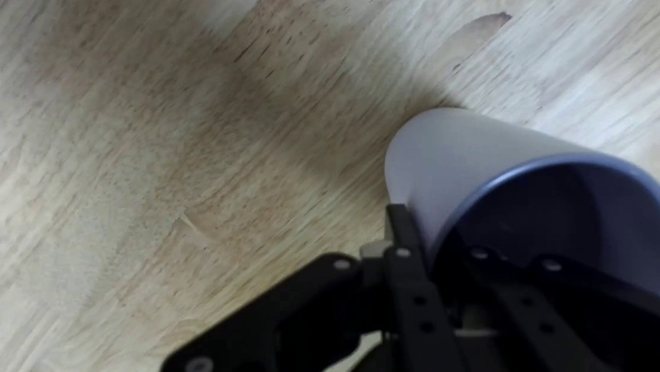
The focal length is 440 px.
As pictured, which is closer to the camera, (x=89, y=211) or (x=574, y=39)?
(x=574, y=39)

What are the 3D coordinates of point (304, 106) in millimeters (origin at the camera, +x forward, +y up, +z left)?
(257, 47, 15)

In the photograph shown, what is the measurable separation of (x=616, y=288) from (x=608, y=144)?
17.7cm

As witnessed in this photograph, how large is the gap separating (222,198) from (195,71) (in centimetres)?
7.9

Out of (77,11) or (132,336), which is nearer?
(77,11)

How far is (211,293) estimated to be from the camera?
30.5 centimetres

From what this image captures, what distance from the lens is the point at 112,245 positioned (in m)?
0.30

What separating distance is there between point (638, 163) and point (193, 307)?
0.983ft

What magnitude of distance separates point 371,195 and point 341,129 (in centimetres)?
4.5

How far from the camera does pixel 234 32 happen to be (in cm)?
24.7

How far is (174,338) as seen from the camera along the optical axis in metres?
0.32

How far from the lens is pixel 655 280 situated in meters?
0.13

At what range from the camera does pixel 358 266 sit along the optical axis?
12.1 cm

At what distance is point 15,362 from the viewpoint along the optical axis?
0.34 m

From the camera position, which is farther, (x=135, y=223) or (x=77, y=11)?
(x=135, y=223)

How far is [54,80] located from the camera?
26.5cm

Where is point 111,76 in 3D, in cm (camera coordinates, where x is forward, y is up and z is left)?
(26.1, 6.5, 12.9)

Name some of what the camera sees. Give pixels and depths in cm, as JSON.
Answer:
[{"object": "mug", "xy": [462, 146], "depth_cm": 15.9}]
